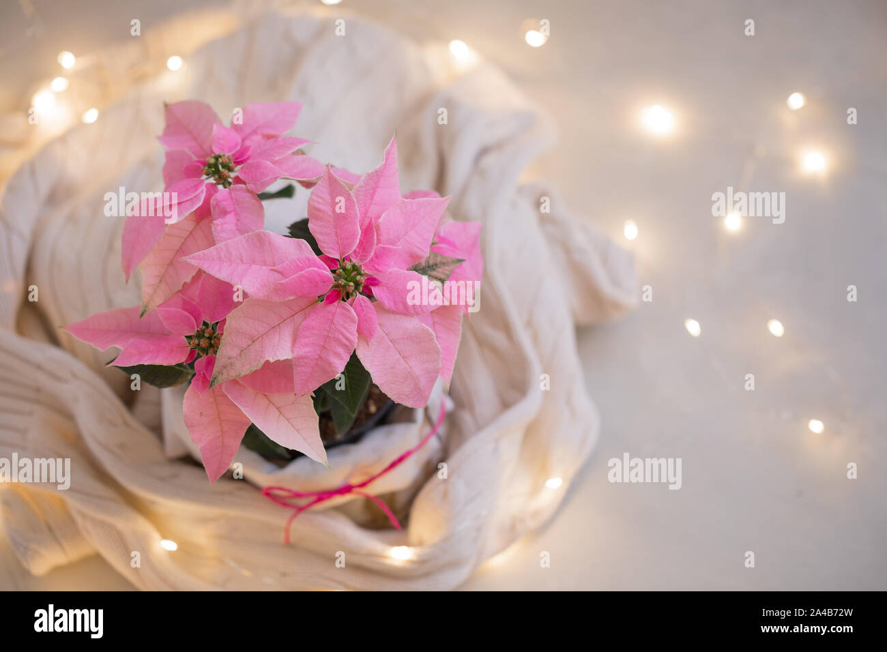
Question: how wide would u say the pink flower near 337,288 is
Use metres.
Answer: Looks like 0.129 metres.

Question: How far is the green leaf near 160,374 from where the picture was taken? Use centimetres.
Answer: About 46.3 centimetres.

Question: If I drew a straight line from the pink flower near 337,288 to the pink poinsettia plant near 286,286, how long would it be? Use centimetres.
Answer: ~2.5 centimetres

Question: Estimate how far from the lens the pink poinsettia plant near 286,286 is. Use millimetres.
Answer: It's 394 millimetres away.

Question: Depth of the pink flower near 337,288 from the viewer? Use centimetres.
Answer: The depth is 40.9 centimetres.

